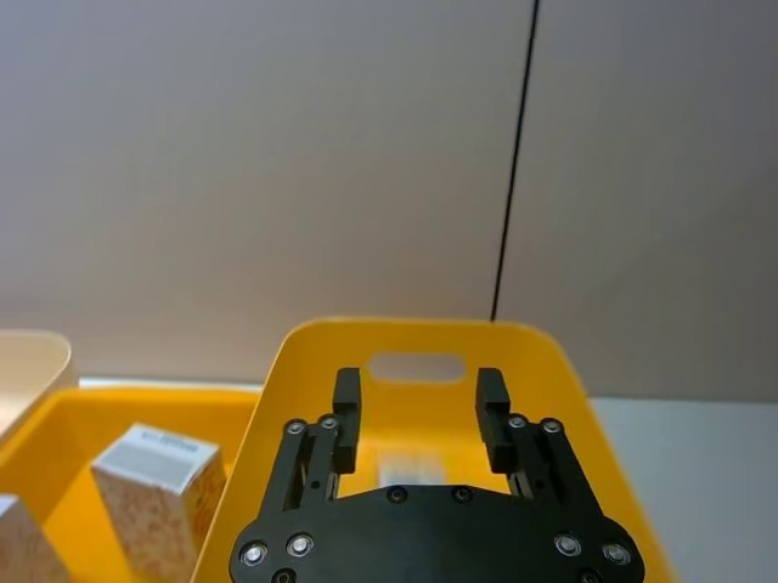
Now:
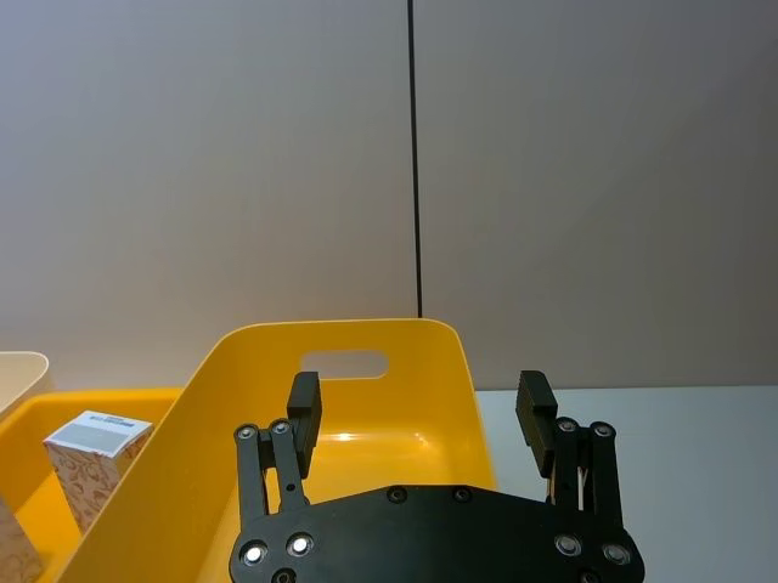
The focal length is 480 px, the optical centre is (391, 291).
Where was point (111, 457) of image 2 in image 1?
[177, 493]
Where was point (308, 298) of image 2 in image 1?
[370, 287]
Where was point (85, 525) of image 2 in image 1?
[133, 555]
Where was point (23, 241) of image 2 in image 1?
[38, 204]
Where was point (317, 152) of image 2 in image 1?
[404, 121]
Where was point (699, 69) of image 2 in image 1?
out of view
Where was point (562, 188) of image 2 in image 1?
[680, 182]
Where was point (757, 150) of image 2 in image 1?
out of view
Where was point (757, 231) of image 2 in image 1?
out of view
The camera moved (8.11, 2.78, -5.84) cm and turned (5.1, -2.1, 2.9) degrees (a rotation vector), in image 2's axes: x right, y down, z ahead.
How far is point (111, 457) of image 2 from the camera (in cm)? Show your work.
In image 1: (177, 493)
Lens distortion: small
With the camera's turn undone = (177, 493) rotated by (-5.1, 2.1, -2.9) degrees = (201, 552)
Parallax in y = 552 − 457 = 95 px
Pixels from centre = 552 − 291 = 261 px
Depth = (focal length × move down − pixels from centre × move ahead) ÷ parallax = (480 × 2.78 − 261 × (-5.84)) ÷ 95 = (1334.4 − (-1524.24)) ÷ 95 = 2858.64 ÷ 95 = 30.1 cm
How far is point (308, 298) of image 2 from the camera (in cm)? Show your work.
In image 1: (370, 287)
Lens distortion: small
With the camera's turn undone = (370, 287) rotated by (-5.1, 2.1, -2.9) degrees = (388, 330)
Parallax in x = 388 − 308 = 80 px
Pixels from centre = 388 − 391 = -3 px
Depth = (focal length × move right − pixels from centre × move ahead) ÷ parallax = (480 × 8.11 − (-3) × (-5.84)) ÷ 80 = (3892.8 − 17.52) ÷ 80 = 3875.28 ÷ 80 = 48.4 cm
